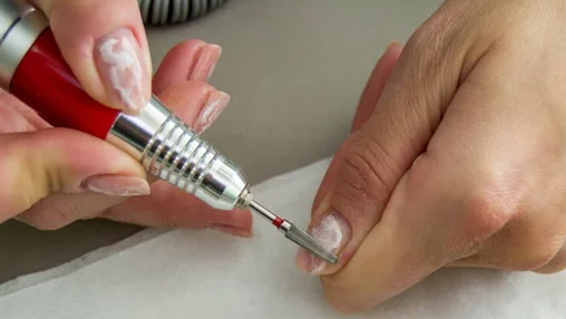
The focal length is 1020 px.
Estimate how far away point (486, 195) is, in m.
0.26
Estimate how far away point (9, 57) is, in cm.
23.1
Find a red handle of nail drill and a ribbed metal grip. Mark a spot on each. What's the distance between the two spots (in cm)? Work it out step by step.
Red handle of nail drill: pixel (58, 91), depth ≈ 23.6 cm
Ribbed metal grip: pixel (181, 157), depth ≈ 24.0 cm
Gap across the image ≈ 3.2 cm
Depth gap = 24.0 - 23.6 = 0.4 cm
Distance = sqrt(gap across the image^2 + depth gap^2) = sqrt(3.2^2 + 0.4^2) = 3.2 cm
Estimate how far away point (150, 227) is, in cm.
31.1
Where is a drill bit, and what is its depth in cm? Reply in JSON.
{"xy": [294, 234], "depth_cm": 27.0}
